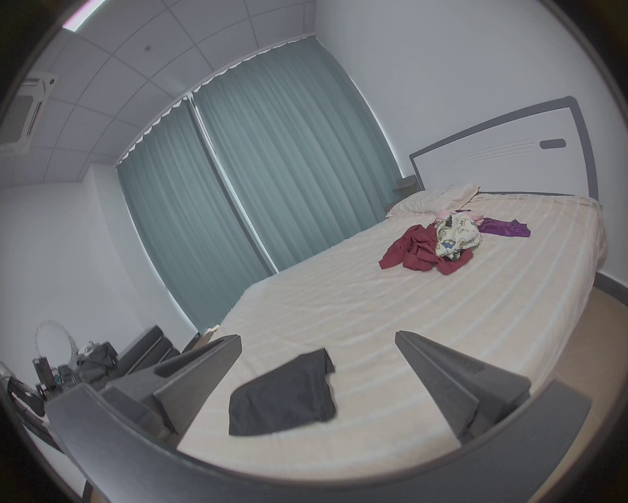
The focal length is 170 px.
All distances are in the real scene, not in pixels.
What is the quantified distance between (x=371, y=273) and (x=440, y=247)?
0.329 metres

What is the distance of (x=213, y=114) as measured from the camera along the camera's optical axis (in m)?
1.441

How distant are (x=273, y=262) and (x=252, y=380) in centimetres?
151.0

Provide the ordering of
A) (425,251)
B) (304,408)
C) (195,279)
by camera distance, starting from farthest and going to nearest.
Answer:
(195,279)
(425,251)
(304,408)

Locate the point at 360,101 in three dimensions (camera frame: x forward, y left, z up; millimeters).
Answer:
(1500, -538, 1717)

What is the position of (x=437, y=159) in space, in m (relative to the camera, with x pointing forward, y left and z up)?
(1.077, -1.001, 0.743)

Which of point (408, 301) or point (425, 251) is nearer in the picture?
point (408, 301)

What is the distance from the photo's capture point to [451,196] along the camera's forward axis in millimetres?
898

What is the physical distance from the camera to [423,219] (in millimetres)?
979

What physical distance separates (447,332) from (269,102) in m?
2.313

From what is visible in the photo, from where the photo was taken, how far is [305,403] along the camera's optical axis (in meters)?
0.306

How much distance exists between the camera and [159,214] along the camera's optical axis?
1.659 meters

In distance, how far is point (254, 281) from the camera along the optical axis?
195.8cm

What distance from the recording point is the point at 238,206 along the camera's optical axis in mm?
1705

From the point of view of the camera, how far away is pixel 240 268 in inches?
75.17

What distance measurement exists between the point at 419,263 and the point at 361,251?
0.501 m

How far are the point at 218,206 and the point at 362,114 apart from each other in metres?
1.937

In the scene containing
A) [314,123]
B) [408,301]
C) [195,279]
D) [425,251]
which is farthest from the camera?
[195,279]

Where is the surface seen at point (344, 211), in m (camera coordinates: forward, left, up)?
(1.814, -0.333, 0.440)

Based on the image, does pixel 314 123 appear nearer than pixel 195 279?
Yes

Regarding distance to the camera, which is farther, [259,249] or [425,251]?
[259,249]

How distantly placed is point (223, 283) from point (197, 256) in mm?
461

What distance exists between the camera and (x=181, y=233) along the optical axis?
1.746 metres
